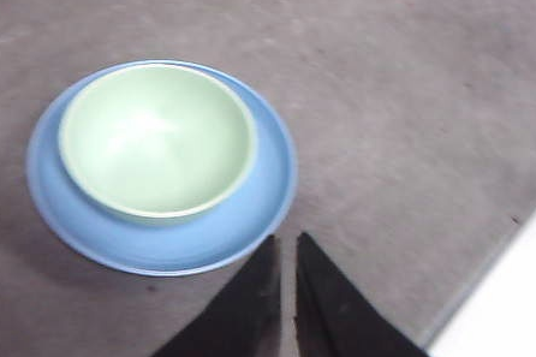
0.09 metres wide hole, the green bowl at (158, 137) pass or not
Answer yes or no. no
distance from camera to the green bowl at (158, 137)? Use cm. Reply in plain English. Seen from the camera, the green bowl at (158, 137) lies at a depth of 45.6 centimetres.
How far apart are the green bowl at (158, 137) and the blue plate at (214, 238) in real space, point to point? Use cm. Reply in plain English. Between the green bowl at (158, 137) and the blue plate at (214, 238), the distance is 10.2 centimetres.
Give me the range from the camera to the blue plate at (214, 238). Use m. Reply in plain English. Measured from the camera, the blue plate at (214, 238) is 0.412 metres away.
